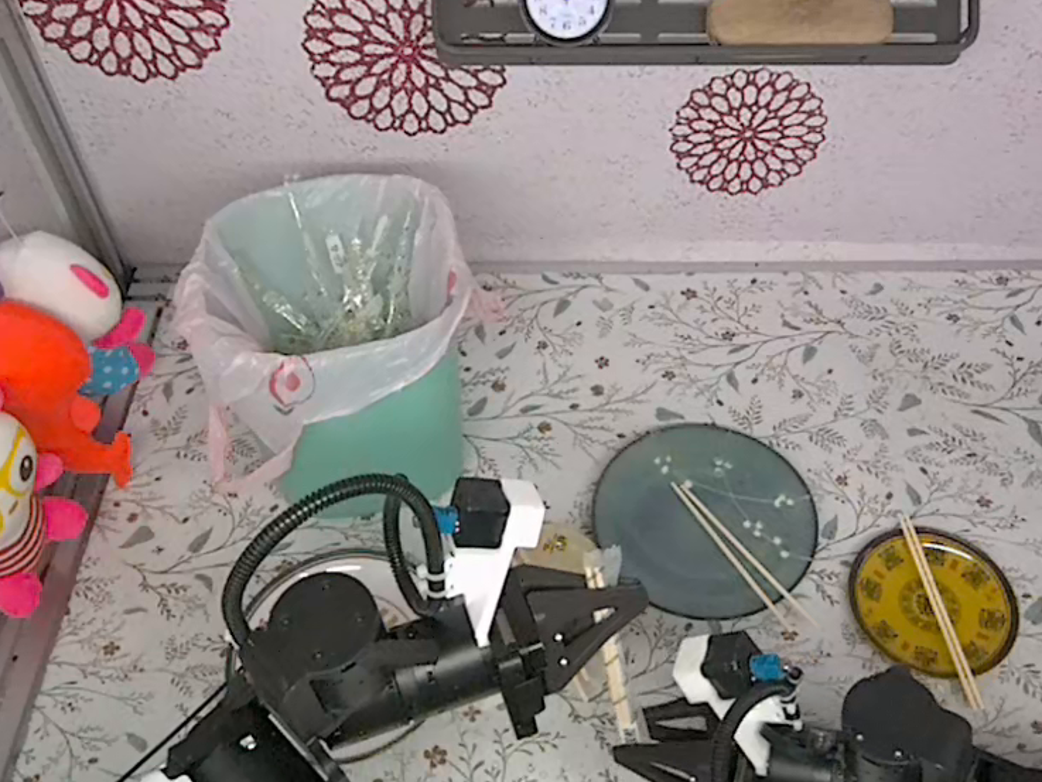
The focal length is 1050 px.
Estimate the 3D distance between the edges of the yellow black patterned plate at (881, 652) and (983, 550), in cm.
14.2
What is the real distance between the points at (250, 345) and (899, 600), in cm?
61.7
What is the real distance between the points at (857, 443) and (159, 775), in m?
0.754
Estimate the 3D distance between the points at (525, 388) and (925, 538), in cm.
43.2
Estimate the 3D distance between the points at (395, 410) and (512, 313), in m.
0.383
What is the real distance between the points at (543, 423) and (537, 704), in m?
0.518
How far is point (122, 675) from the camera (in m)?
0.926
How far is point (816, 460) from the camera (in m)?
1.074
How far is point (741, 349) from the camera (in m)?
1.166
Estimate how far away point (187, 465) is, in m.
1.071
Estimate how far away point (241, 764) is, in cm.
56.9
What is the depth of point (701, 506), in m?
1.018
